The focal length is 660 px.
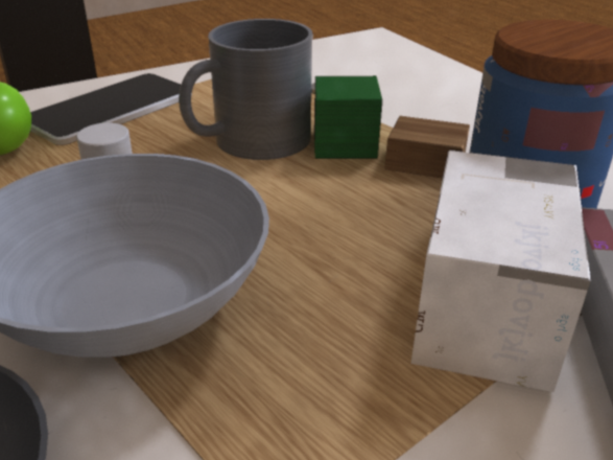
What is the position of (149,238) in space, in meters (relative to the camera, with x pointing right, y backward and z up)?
(-0.105, -0.435, -0.006)

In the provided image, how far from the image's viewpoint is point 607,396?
0.342 meters

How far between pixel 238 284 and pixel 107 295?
10.5 centimetres

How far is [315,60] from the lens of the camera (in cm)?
76.9

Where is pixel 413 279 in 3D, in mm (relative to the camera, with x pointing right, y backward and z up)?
(67, -419, -32)

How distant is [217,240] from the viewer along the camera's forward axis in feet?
1.364

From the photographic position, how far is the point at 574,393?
13.51 inches

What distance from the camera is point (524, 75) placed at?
1.306ft

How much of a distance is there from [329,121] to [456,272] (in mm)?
252

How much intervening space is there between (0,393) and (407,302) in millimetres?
231

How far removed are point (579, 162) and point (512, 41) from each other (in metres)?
0.084

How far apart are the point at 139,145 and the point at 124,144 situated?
12.4 centimetres

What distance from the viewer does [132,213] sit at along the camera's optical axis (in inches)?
17.29

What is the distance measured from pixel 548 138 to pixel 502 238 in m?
0.109

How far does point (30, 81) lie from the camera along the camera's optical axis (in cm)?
244.6

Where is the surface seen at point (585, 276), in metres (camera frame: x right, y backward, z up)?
(0.125, -0.302, -0.021)

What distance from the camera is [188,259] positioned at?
42.2 cm

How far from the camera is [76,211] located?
0.429 m
